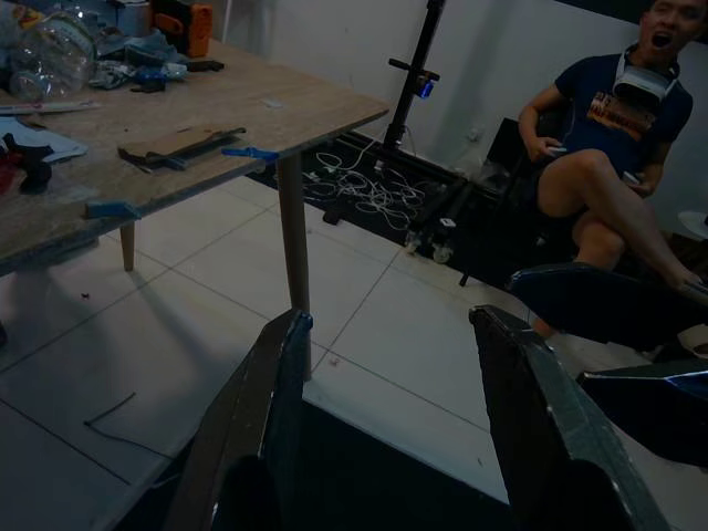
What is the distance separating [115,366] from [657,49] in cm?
169.6

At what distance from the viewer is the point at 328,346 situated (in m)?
1.203

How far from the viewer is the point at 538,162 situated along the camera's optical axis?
1474mm

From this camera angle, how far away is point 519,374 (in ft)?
0.271

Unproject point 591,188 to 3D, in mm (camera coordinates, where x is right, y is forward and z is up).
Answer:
(596, 1162, 191)

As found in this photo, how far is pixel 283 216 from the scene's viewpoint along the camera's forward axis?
86.7 cm

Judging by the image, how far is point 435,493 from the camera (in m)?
0.934

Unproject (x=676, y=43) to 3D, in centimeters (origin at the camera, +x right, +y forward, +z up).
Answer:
(92.6, 132.3, 64.0)

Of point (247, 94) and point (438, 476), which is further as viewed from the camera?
point (438, 476)

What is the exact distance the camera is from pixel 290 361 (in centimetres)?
8.7

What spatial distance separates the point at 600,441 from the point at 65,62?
2.205ft

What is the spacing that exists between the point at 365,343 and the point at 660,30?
4.080 feet

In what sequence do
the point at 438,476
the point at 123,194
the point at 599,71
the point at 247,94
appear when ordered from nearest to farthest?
the point at 123,194 → the point at 247,94 → the point at 438,476 → the point at 599,71

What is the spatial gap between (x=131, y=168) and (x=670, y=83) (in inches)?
61.45

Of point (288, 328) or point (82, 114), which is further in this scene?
point (82, 114)

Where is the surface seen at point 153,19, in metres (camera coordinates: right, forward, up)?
(-0.347, 0.754, 0.408)

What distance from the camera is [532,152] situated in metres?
1.498

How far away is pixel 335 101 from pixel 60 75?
0.411 meters

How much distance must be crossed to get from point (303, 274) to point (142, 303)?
19.60 inches

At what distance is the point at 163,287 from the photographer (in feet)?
3.991

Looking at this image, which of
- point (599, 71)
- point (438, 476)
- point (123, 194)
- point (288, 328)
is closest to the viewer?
point (288, 328)

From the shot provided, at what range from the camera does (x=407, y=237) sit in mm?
1713
